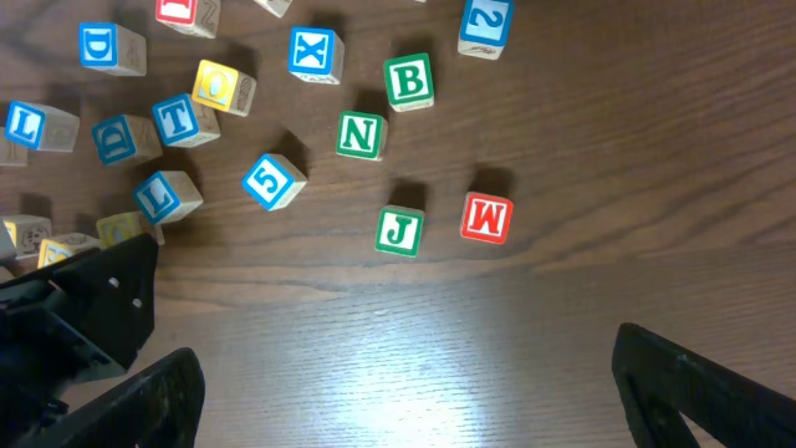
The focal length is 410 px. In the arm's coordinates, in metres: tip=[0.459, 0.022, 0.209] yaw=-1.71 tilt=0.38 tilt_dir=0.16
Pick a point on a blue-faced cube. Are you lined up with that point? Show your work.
Blue-faced cube: at (316, 56)
Spot straight below the gripper: (428, 248)
Error right in the picture ≈ -0.076 m
Error up in the picture ≈ 0.134 m
Picture right, in the arm's axes = (cos(yaw), sin(yaw)) = (cos(-1.71), sin(-1.71)) = (-0.139, -0.990)
Picture up, in the arm's axes = (-sin(yaw), cos(yaw)) = (0.990, -0.139)
Move = error right × picture right + error up × picture up = -0.076 × (-0.139, -0.990) + 0.134 × (0.990, -0.139) = (0.143, 0.057) m
New position = tip + move = (0.459, 0.022) + (0.143, 0.057) = (0.602, 0.079) m
Distance to move = √(0.143² + 0.057²) = 0.154 m
Lined up (within 0.02 m)? 0.154 ≥ 0.02, so no
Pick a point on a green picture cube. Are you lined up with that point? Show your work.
Green picture cube: at (407, 70)
Spot straight below the gripper: (428, 248)
Error right in the picture ≈ -0.014 m
Error up in the picture ≈ 0.123 m
Picture right, in the arm's axes = (cos(yaw), sin(yaw)) = (cos(-1.71), sin(-1.71)) = (-0.139, -0.990)
Picture up, in the arm's axes = (-sin(yaw), cos(yaw)) = (0.990, -0.139)
Move = error right × picture right + error up × picture up = -0.014 × (-0.139, -0.990) + 0.123 × (0.990, -0.139) = (0.124, -0.003) m
New position = tip + move = (0.459, 0.022) + (0.124, -0.003) = (0.583, 0.019) m
Distance to move = √(0.124² + (-0.003)²) = 0.124 m
Lined up (within 0.02 m)? 0.124 ≥ 0.02, so no
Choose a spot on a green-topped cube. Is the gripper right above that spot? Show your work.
Green-topped cube: at (363, 126)
Spot straight below the gripper: (428, 248)
Error right in the picture ≈ -0.043 m
Error up in the picture ≈ 0.087 m
Picture right, in the arm's axes = (cos(yaw), sin(yaw)) = (cos(-1.71), sin(-1.71)) = (-0.139, -0.990)
Picture up, in the arm's axes = (-sin(yaw), cos(yaw)) = (0.990, -0.139)
Move = error right × picture right + error up × picture up = -0.043 × (-0.139, -0.990) + 0.087 × (0.990, -0.139) = (0.092, 0.030) m
New position = tip + move = (0.459, 0.022) + (0.092, 0.030) = (0.551, 0.052) m
Distance to move = √(0.092² + 0.030²) = 0.097 m
Lined up (within 0.02 m)? 0.097 ≥ 0.02, so no
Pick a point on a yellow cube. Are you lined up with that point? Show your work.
Yellow cube: at (62, 247)
Spot straight below the gripper: (428, 248)
Error right in the picture ≈ -0.284 m
Error up in the picture ≈ -0.001 m
Picture right, in the arm's axes = (cos(yaw), sin(yaw)) = (cos(-1.71), sin(-1.71)) = (-0.139, -0.990)
Picture up, in the arm's axes = (-sin(yaw), cos(yaw)) = (0.990, -0.139)
Move = error right × picture right + error up × picture up = -0.284 × (-0.139, -0.990) + (-0.001) × (0.990, -0.139) = (0.038, 0.281) m
New position = tip + move = (0.459, 0.022) + (0.038, 0.281) = (0.497, 0.303) m
Distance to move = √(0.038² + 0.281²) = 0.284 m
Lined up (within 0.02 m)? 0.284 ≥ 0.02, so no
